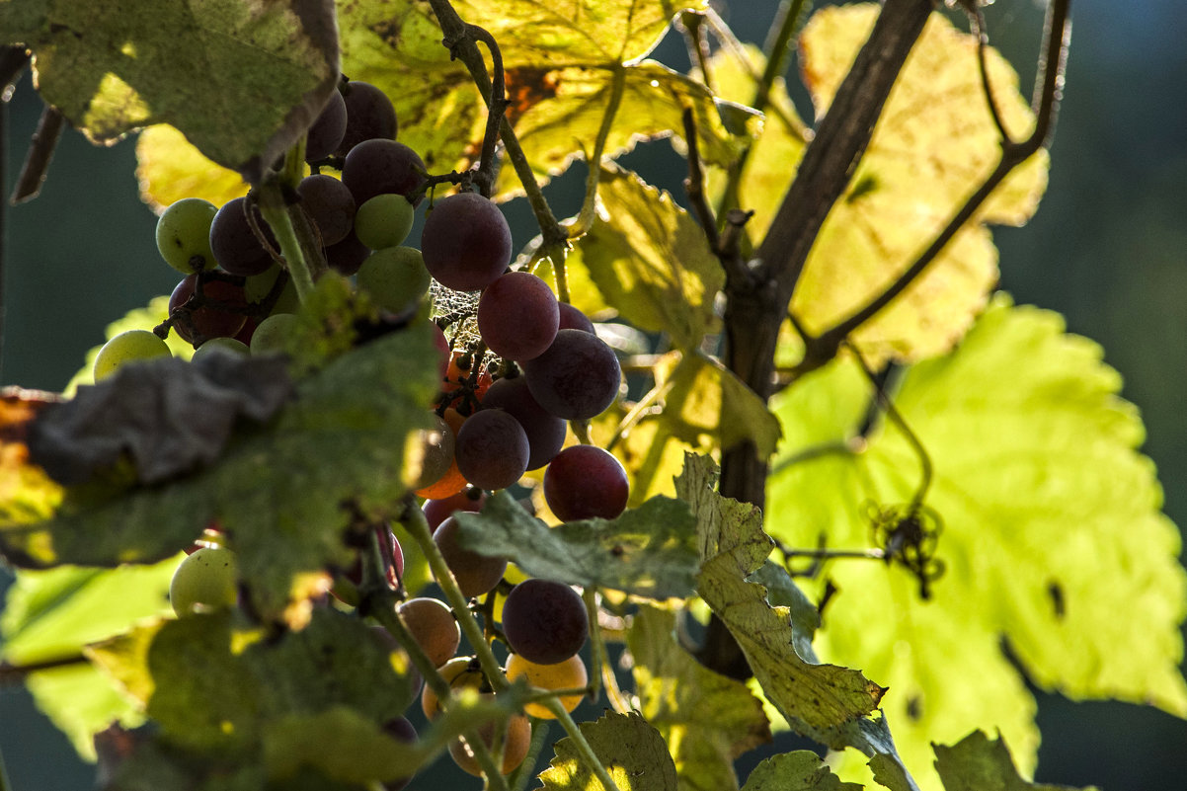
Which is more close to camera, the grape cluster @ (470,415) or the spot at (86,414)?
Looks like the spot at (86,414).
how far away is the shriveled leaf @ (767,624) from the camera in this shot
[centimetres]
Its depth is about 25 cm.
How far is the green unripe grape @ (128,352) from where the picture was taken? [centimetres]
I'd estimate 24 cm.
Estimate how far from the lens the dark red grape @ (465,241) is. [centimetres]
I'd say 25 cm.
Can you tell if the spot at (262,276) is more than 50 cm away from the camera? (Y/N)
N
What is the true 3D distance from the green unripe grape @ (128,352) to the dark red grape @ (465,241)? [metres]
Looks like 0.06 m.
